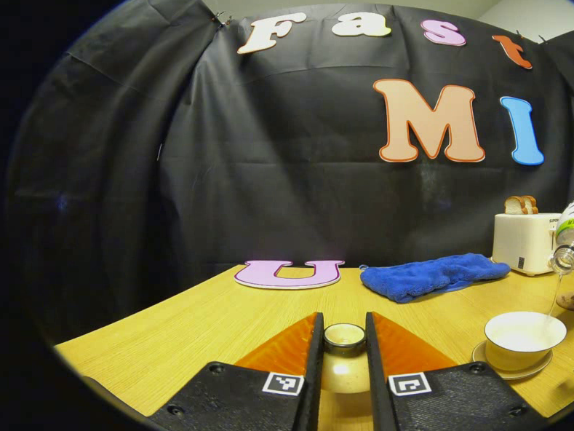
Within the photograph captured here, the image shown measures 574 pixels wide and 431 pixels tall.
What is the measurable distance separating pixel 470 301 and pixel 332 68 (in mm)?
860

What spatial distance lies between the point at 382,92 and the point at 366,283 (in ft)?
2.058

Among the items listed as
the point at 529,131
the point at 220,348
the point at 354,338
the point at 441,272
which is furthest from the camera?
the point at 529,131

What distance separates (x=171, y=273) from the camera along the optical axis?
2.427 ft

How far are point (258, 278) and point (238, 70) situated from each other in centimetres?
85.8

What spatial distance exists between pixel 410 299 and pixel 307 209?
1.475ft

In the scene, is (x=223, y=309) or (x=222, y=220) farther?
(x=222, y=220)

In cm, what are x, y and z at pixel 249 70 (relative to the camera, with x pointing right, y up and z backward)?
(-18.9, 63.0, -75.3)

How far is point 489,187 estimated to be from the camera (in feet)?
1.741

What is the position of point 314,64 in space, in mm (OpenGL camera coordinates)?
(57, 606, -668)

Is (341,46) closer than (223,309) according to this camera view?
No

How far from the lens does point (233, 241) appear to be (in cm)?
76.2

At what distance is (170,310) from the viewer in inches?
13.87

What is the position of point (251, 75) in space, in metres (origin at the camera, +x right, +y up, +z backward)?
(-0.178, 0.602, -0.752)

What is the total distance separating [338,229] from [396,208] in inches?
7.69

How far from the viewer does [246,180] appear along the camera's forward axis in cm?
75.7

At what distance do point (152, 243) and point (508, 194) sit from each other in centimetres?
120.5

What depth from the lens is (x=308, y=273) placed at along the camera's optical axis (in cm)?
61.7

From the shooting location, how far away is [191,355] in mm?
217

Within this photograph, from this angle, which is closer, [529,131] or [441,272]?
[441,272]

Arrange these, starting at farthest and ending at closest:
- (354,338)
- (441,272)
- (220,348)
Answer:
(441,272), (220,348), (354,338)

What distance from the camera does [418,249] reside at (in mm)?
640

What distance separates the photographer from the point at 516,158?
476mm
